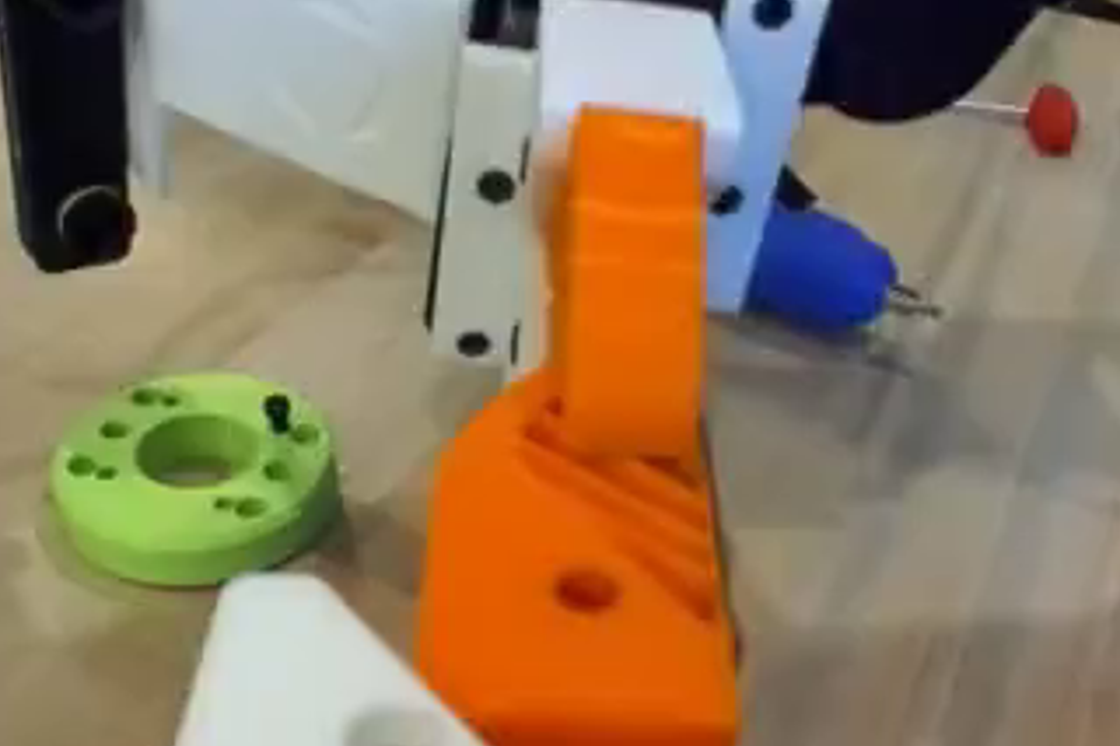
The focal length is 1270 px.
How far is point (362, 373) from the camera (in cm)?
48.5
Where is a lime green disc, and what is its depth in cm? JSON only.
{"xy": [197, 481], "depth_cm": 42.5}
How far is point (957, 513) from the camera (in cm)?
44.8
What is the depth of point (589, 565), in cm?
16.1
